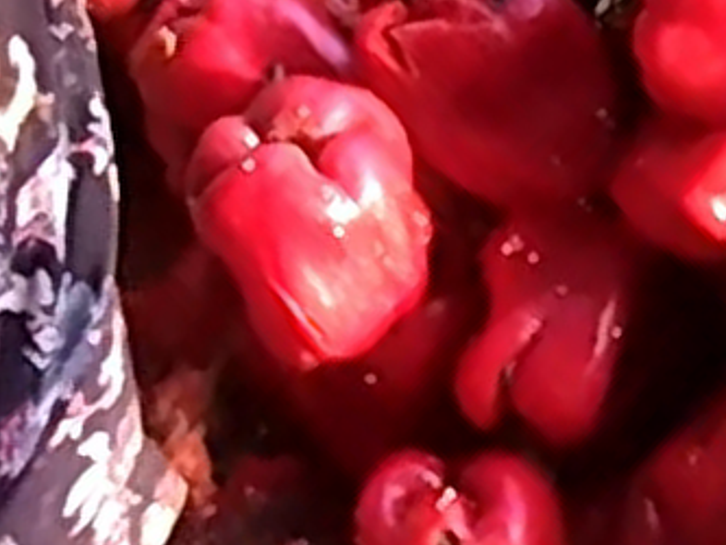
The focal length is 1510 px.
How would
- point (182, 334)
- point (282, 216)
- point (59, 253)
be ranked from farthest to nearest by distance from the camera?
point (182, 334) → point (282, 216) → point (59, 253)

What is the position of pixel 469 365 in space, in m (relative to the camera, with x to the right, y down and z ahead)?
(0.044, 0.038, 0.621)

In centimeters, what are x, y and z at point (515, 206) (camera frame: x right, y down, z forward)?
(6.4, -2.8, 63.4)

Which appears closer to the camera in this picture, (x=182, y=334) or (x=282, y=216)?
(x=282, y=216)

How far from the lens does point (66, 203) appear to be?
398 millimetres

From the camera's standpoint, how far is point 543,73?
0.61 metres

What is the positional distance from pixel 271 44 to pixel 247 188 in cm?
9.3

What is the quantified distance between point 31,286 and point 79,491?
8.5 centimetres

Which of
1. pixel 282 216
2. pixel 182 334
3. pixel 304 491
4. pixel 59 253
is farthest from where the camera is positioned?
pixel 182 334

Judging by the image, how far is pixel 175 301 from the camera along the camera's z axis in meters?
0.77

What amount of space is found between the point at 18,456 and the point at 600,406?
267mm

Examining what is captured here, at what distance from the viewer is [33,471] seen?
17.38 inches

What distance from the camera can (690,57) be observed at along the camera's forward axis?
53.9cm

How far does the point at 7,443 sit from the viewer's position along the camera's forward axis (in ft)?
1.37

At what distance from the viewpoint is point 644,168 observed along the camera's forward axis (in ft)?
1.91

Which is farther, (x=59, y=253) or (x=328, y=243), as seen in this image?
(x=328, y=243)

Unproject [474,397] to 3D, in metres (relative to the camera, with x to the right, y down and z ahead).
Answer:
(0.045, 0.051, 0.619)

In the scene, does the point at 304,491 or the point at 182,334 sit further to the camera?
the point at 182,334

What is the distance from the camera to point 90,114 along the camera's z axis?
410 mm

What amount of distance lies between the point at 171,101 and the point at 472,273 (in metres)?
0.16

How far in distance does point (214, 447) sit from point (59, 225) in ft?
1.09

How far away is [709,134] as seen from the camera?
1.828ft

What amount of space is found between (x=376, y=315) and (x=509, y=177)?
7.9 cm
